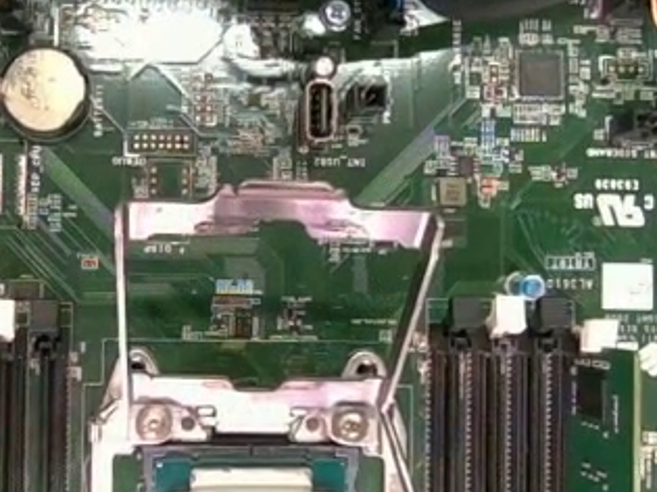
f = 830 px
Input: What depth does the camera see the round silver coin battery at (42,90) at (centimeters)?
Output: 18.9 centimeters
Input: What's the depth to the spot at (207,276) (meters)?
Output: 0.199 meters
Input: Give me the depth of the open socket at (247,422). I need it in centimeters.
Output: 19.3 centimeters
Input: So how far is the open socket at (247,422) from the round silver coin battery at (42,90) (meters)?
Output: 0.092 meters
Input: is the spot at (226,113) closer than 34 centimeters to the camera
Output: yes
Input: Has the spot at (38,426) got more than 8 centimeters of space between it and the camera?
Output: yes
